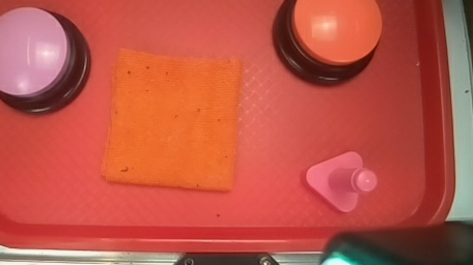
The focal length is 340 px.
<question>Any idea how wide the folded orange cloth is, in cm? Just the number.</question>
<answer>10.1</answer>
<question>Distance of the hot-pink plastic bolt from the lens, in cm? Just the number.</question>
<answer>26.6</answer>
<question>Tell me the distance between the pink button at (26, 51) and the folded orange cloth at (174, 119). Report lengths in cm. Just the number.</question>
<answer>12.3</answer>
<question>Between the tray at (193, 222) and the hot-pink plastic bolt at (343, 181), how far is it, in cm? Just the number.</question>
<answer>12.3</answer>
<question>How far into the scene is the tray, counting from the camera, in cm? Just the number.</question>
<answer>27.8</answer>
